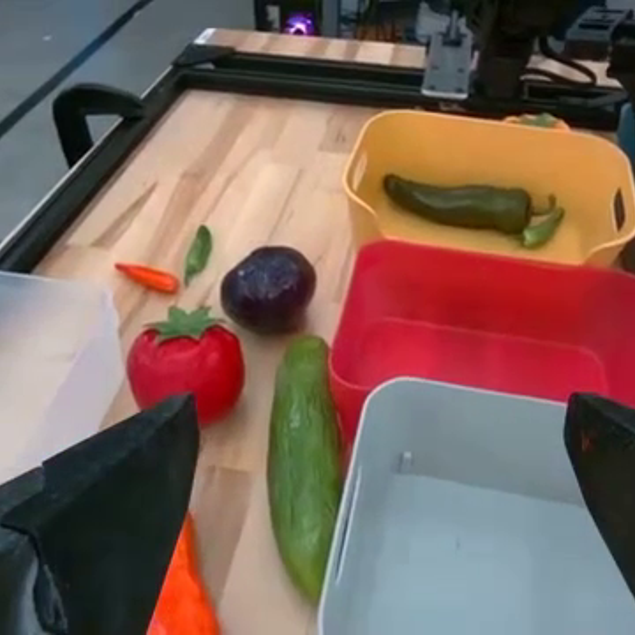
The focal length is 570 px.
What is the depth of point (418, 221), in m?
0.500
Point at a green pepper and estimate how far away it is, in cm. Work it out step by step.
Position in the image: (461, 201)
Edge pixels: (386, 197), (532, 213)
Apparent span = √((532 - 386)² + (213 - 197)²) = 147 px
Real span ≈ 12.4 cm
Distance = focal length · real span / apparent span = 570 · 12.4 / 147 = 48.1 cm
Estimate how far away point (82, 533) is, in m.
0.068
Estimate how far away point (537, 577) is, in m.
0.293
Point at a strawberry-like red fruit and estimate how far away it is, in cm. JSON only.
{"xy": [187, 364], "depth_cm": 31.5}
